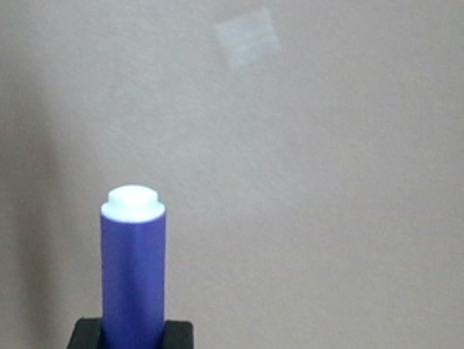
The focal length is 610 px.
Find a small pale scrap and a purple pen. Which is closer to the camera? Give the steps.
Small pale scrap: pixel (247, 36), depth ≈ 30.8 cm
Purple pen: pixel (132, 215), depth ≈ 13.8 cm
Comparison: 13.8 < 30.8
Answer: purple pen
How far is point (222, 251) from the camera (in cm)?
31.7
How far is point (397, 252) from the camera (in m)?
0.332
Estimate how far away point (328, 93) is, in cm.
31.7
